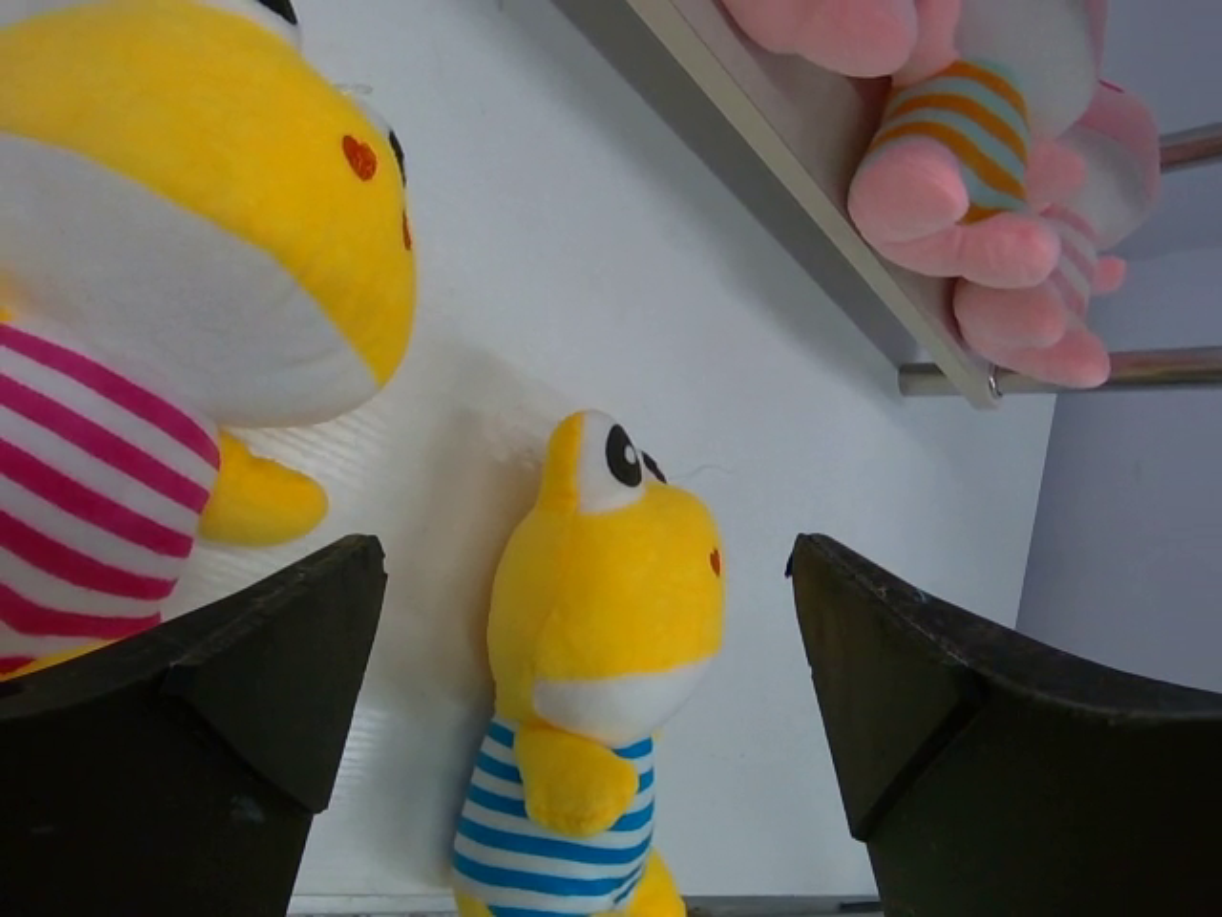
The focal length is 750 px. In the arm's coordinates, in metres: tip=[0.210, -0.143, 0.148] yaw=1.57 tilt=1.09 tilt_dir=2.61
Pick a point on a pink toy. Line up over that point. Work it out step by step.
Pink toy: at (1033, 333)
Where the gripper would land: (305, 513)
Gap right in the image ≈ 0.336 m
Gap up in the image ≈ 0.083 m
Image right, in the arm's axes = (cos(yaw), sin(yaw)) = (cos(1.57), sin(1.57)) = (0.001, 1.000)
Image up, in the arm's axes = (-sin(yaw), cos(yaw)) = (-1.000, 0.001)
Move = gap right × image right + gap up × image up = 0.336 × (0.001, 1.000) + 0.083 × (-1.000, 0.001) = (-0.083, 0.336) m
New position = tip + move = (0.210, -0.143) + (-0.083, 0.336) = (0.127, 0.193) m
Distance to move = √((-0.083)² + 0.336²) = 0.346 m
Lined up to begin with (within 0.02 m)? 0.346 ≥ 0.02, so no
